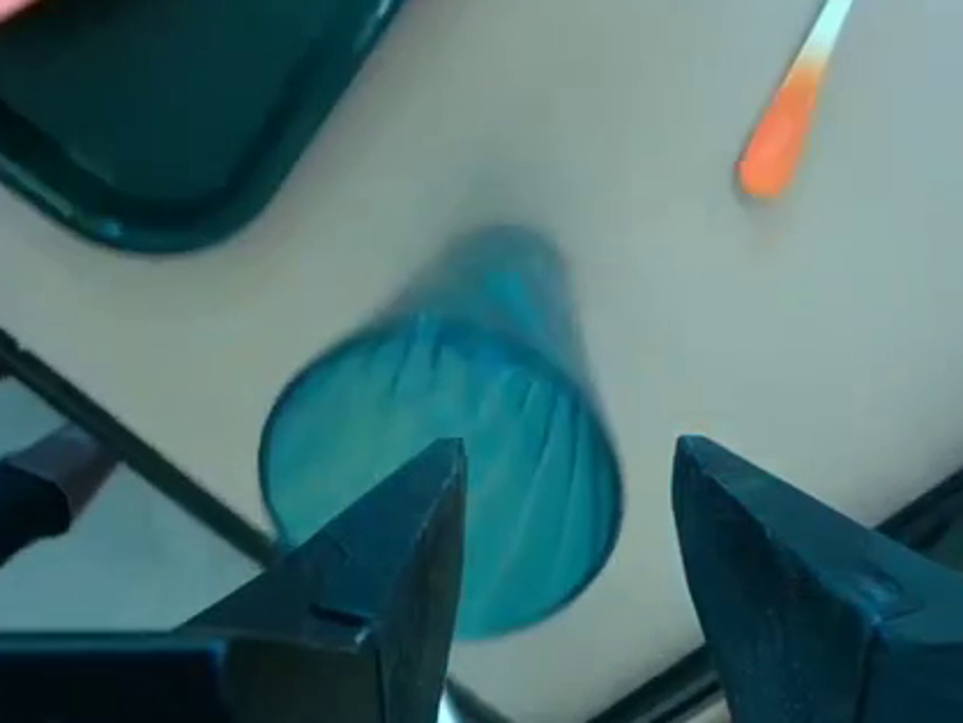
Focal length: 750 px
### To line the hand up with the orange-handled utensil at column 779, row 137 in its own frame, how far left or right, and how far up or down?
right 9.6 centimetres; up 3.1 centimetres

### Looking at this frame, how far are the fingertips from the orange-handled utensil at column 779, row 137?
24.4 centimetres

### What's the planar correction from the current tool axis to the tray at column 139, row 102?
left 17.7 centimetres; up 4.4 centimetres

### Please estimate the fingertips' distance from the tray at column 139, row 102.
30.7 centimetres

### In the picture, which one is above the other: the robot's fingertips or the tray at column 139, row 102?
the tray at column 139, row 102

